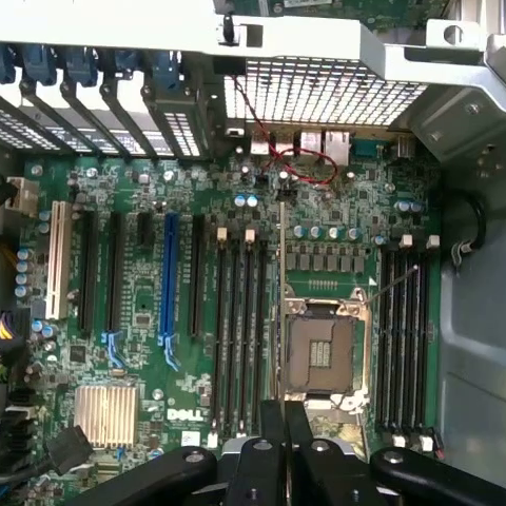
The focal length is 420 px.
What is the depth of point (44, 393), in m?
0.31
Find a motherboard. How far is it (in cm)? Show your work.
Pixel: (192, 292)
Endpoints: (31, 331), (438, 308)
Apparent span = √((438 − 31)² + (331 − 308)²) = 408 px
True span ≈ 30.8 cm
Depth = focal length × true span ÷ apparent span = 420 × 30.8 ÷ 408 = 31.7 cm
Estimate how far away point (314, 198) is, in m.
0.32
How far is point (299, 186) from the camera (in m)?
0.32
